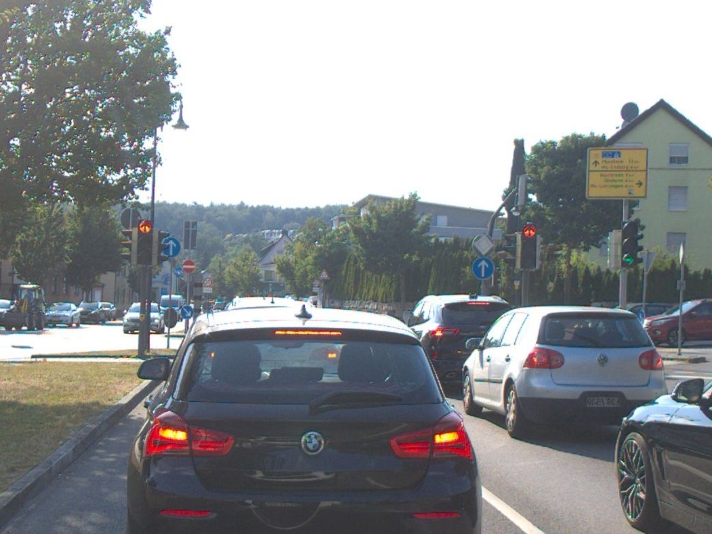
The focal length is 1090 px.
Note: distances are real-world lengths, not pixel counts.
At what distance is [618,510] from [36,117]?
31.5 feet

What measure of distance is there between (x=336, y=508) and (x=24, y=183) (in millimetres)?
12622

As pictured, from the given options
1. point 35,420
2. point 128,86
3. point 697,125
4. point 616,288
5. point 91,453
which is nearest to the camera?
point 91,453

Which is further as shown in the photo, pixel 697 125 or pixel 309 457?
pixel 697 125

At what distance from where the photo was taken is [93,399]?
48.1ft

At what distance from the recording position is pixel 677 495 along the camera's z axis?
7261 millimetres

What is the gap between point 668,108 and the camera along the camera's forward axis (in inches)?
2804

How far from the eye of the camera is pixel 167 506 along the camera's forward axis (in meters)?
4.67

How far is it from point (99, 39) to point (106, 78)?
1.09 m

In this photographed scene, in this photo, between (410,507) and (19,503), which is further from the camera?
(19,503)

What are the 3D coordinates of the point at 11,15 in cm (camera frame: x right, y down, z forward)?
(-234, -164, 732)

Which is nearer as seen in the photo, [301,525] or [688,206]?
[301,525]

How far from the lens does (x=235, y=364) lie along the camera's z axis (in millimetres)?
6135

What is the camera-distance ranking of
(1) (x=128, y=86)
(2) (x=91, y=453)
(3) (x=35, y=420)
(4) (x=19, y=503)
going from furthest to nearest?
(1) (x=128, y=86), (3) (x=35, y=420), (2) (x=91, y=453), (4) (x=19, y=503)

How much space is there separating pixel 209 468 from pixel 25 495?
11.3ft

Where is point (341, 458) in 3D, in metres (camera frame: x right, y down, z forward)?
(-0.07, 0.81, 4.86)

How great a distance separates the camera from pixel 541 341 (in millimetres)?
12472

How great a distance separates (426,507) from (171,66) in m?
13.2

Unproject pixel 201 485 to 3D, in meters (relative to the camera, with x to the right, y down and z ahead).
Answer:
(-0.68, 0.92, 4.74)

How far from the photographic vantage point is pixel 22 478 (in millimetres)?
8203

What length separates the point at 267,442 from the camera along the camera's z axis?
15.9 ft

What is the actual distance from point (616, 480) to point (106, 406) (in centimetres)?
702

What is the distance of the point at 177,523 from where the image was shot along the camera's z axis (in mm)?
4766
